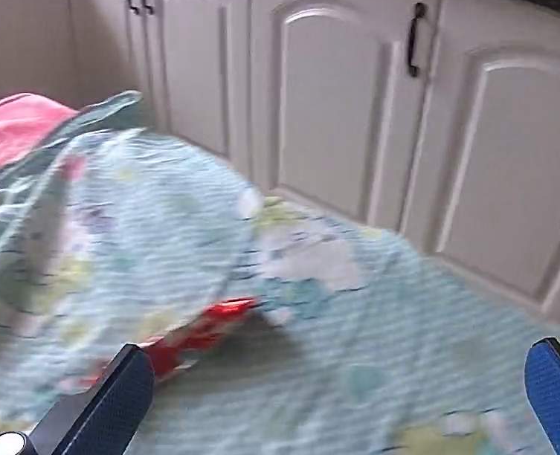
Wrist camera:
Taking the light blue patterned cloth @ <335, 423> as the reference, pixel <105, 94> is farther away by 1.20 metres.
Between pixel <42, 244> and the light blue patterned cloth @ <335, 423>, the distance is 0.24 metres.
The distance from the camera to the red snack wrapper @ <204, 334> comes out to 0.24 metres.
The 3D distance between pixel <105, 94> and the red snack wrapper @ <204, 334> comes to 1.39 metres.
As far as I can tell, pixel <276, 423> is 0.22 metres from the camera.
